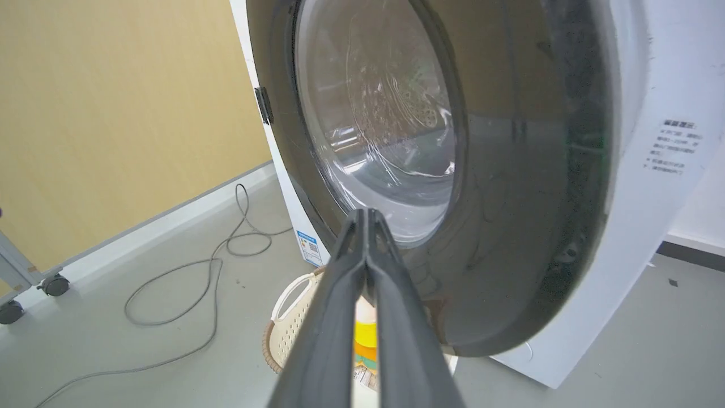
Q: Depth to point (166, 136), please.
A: 901 mm.
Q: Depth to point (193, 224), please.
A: 1038 mm.
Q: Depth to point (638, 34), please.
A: 208 mm.
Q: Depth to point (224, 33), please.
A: 937 mm.
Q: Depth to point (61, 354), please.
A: 619 mm.
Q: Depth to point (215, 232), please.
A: 977 mm.
